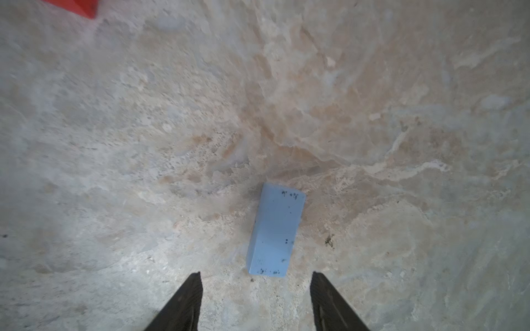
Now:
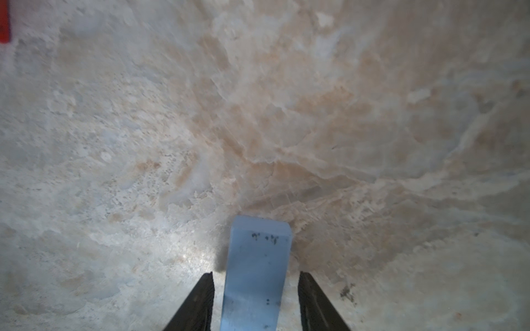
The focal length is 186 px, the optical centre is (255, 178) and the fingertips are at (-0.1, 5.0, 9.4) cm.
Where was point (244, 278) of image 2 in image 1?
[271, 225]
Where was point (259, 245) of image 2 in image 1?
[285, 200]
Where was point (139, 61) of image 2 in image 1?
[207, 60]
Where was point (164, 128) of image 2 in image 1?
[219, 112]
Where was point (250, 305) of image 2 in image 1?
[274, 244]
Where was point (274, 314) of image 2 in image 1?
[289, 251]
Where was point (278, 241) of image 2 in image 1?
[298, 197]
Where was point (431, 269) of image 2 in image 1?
[375, 223]
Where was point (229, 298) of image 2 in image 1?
[259, 240]
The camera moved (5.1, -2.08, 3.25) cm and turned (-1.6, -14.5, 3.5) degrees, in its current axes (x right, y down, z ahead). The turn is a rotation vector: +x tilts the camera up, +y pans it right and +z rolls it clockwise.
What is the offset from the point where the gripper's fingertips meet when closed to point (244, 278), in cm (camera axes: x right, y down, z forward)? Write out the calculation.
Same point in image 1: (271, 225)
Lens distortion: small
Corrected for the turn = (271, 225) rotated by (1.6, 14.5, -3.5) degrees = (323, 219)
Disparity in x = 323 - 244 = 79 px
Pixels from centre = 323 - 255 = 68 px
Depth = (focal length * move right - pixels from centre * move ahead) / disparity = (186 * 5.1 - 68 * 3.25) / 79 = (948.6 - 221) / 79 = 727.6 / 79 = 9.2 cm
Right of the camera: about -0.5 cm
Down from the camera: about 4.6 cm
From the fingertips = (right, down, depth) - fingertips = (-0.5, 4.6, 9.2) - (-0.1, 5.0, 9.4) = (-0.4, -0.4, -0.2) cm
Between the fingers? yes
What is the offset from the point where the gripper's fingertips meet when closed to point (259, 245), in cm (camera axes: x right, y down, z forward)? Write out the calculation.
Same point in image 1: (285, 200)
Lens distortion: small
Corrected for the turn = (285, 200) rotated by (1.6, 14.5, -3.5) degrees = (338, 193)
Disparity in x = 338 - 259 = 79 px
Pixels from centre = 338 - 255 = 83 px
Depth = (focal length * move right - pixels from centre * move ahead) / disparity = (186 * 5.1 - 83 * 3.25) / 79 = (948.6 - 269.75) / 79 = 678.85 / 79 = 8.6 cm
Right of the camera: about 0.2 cm
Down from the camera: about 2.9 cm
From the fingertips = (right, down, depth) - fingertips = (0.2, 2.9, 8.6) - (-0.1, 5.0, 9.4) = (0.3, -2.1, -0.8) cm
Between the fingers? no
